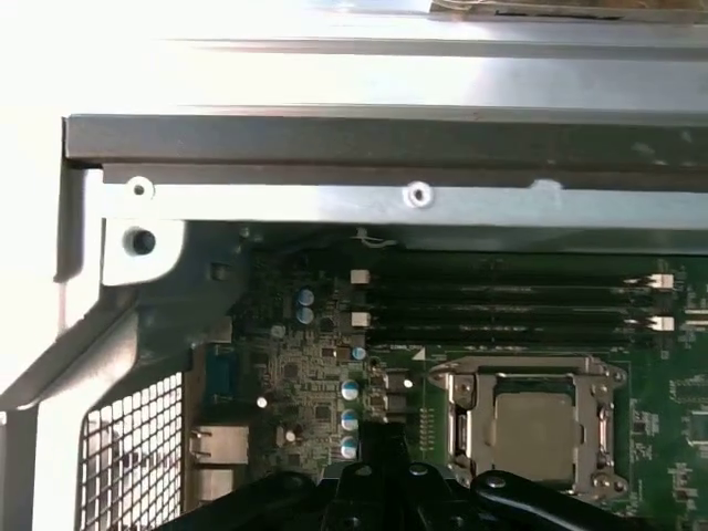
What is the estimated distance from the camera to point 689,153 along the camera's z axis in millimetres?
78

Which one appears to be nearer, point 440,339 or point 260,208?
point 260,208

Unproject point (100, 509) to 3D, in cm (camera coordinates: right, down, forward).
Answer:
(-7.2, 6.9, 12.5)

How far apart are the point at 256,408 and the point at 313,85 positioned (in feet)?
0.597

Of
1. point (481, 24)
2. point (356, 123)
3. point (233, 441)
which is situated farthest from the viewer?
point (481, 24)

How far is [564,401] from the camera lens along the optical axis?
0.216 metres

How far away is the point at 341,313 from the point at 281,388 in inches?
1.94

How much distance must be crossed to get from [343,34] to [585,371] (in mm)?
229

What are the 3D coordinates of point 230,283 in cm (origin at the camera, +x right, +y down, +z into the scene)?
(-4.4, 0.5, 16.0)

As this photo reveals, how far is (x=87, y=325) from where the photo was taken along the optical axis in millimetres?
84

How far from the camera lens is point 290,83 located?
10.04 inches

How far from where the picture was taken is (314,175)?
0.256 ft

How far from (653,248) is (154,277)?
0.226 m

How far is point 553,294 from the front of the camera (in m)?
0.225

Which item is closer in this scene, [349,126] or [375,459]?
[349,126]

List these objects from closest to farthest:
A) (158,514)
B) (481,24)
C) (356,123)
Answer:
(356,123) < (158,514) < (481,24)

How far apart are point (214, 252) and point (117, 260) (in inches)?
2.27

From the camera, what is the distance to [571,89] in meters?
0.255

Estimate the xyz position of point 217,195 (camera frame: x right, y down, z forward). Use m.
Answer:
(-0.024, -0.013, 0.078)

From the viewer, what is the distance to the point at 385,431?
0.470ft

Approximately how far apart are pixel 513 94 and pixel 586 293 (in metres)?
0.121

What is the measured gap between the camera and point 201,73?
0.835 ft

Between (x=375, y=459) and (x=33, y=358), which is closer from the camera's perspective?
(x=33, y=358)
